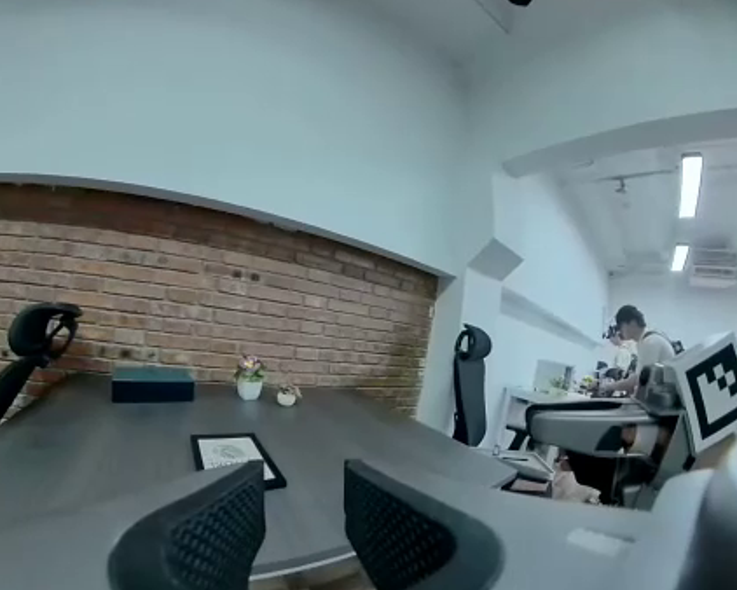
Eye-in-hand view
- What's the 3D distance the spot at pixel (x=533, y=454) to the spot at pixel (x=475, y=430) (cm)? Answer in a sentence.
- Taking depth into account, the spot at pixel (x=533, y=454) and the spot at pixel (x=475, y=430) are 44.2cm apart.
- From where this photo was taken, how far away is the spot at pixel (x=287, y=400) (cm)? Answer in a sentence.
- The spot at pixel (x=287, y=400) sits 77.7cm from the camera.
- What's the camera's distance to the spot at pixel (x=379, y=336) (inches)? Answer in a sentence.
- The depth of the spot at pixel (x=379, y=336) is 52.6in.
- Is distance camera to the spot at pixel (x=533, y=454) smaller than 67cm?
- no
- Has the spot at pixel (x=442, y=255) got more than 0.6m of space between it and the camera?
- yes
